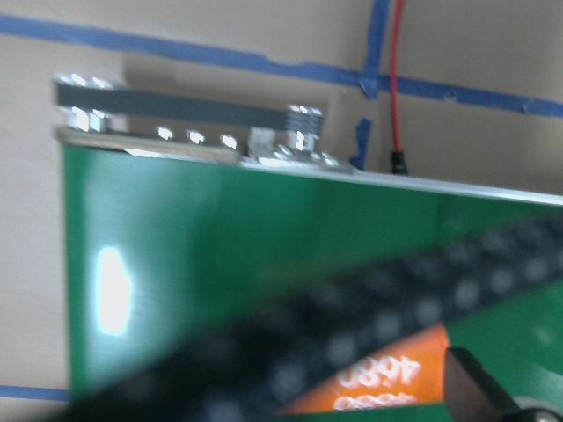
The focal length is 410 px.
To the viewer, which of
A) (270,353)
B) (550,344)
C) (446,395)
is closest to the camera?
(446,395)

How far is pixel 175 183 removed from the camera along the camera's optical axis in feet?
0.59

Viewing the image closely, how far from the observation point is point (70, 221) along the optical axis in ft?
0.60

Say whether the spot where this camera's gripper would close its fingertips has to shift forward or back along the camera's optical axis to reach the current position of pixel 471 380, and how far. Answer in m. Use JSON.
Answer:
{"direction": "back", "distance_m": 0.038}

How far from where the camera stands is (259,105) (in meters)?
0.24

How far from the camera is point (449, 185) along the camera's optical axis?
0.20 meters

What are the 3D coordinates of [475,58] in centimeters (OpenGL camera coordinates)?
(11.7, 9.4, -24.9)

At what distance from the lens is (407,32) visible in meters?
0.24

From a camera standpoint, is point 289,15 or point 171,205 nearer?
point 171,205

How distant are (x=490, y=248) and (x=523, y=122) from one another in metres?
0.11

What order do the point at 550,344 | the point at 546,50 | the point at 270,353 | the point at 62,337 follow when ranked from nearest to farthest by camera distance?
the point at 270,353 < the point at 550,344 < the point at 546,50 < the point at 62,337

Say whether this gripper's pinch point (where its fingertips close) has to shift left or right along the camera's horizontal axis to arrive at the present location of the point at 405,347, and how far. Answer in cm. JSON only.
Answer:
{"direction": "right", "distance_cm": 4.5}

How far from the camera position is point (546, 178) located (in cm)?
27.5

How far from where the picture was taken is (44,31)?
22.3 cm

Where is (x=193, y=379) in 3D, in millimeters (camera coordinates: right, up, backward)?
(-32, -59, -144)

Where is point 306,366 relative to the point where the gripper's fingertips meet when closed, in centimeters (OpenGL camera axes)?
(-0.3, -0.6, -0.9)

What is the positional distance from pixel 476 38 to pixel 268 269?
0.19 meters

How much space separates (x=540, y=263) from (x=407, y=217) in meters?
0.08

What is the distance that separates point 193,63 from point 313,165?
10.2cm

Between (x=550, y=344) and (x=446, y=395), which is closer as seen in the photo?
(x=446, y=395)

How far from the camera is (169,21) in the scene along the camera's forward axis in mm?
228

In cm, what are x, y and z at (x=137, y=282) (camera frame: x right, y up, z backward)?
(-6.9, -3.3, -19.3)

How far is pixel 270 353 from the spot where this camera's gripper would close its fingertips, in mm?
19

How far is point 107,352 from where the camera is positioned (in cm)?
20.1

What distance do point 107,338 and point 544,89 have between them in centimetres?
29.4

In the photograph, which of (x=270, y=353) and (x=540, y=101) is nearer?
(x=270, y=353)

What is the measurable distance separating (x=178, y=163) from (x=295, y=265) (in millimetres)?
73
